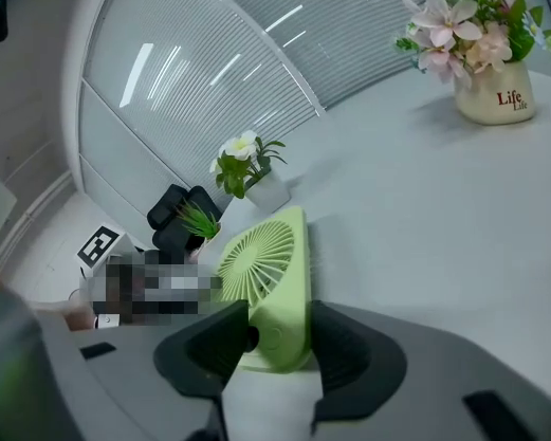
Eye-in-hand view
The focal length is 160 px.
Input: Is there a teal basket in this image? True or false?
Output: False.
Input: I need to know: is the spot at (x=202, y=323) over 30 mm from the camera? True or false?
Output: True.
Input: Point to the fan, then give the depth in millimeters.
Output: (x=270, y=285), 112 mm
